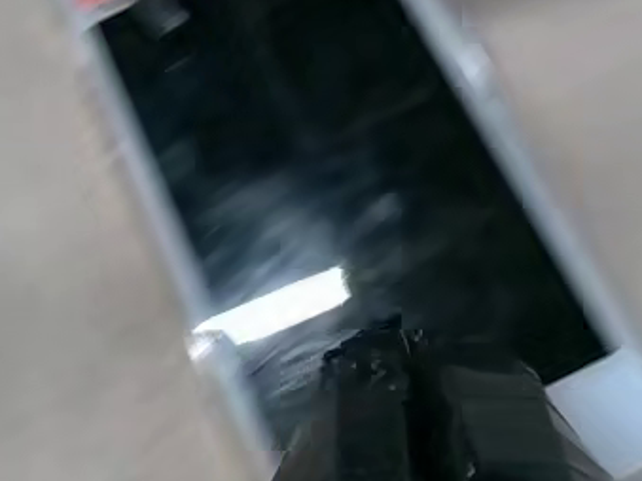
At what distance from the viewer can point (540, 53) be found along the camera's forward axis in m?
0.121

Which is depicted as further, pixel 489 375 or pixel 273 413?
pixel 273 413

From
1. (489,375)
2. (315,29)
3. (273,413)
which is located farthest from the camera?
(315,29)

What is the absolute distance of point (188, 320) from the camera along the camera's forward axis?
10.7 centimetres

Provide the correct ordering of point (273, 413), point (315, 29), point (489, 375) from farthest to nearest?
point (315, 29) → point (273, 413) → point (489, 375)

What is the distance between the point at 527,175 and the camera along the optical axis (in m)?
0.114

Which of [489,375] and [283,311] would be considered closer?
[489,375]

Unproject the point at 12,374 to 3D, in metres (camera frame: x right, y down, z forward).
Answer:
(-0.044, 0.019, 0.105)

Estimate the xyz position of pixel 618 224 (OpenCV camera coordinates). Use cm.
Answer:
(4.4, -0.2, 11.0)

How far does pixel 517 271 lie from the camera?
0.109 metres

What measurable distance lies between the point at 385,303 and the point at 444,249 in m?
0.012

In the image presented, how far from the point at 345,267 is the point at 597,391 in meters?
0.039

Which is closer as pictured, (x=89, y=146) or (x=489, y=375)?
(x=489, y=375)

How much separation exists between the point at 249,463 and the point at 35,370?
33 mm

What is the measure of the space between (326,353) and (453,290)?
0.021m

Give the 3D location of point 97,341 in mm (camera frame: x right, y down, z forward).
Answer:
(-32, 15, 106)

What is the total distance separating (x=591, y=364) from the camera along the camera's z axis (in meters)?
0.104

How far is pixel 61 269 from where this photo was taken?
11.0 centimetres

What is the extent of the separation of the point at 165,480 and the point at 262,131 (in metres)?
0.053

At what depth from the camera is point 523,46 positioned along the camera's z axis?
0.398 ft

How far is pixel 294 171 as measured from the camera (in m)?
0.115

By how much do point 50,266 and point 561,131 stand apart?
8.0 centimetres

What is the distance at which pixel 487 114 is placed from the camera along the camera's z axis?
0.117m
